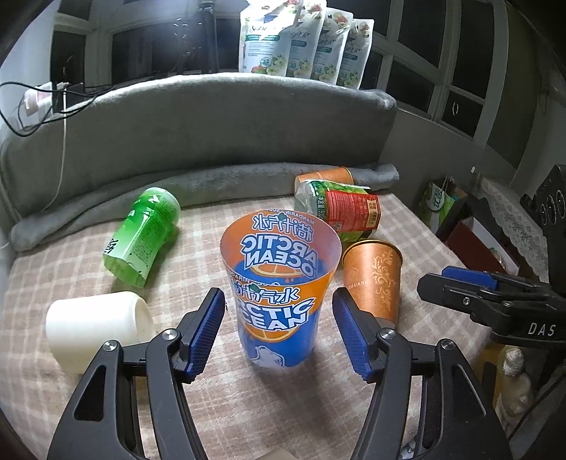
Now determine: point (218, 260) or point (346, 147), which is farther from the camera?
point (346, 147)

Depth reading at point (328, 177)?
31.7 cm

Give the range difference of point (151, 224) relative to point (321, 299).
10.5 cm

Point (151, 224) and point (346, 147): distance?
37.7 cm

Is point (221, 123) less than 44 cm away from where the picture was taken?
yes

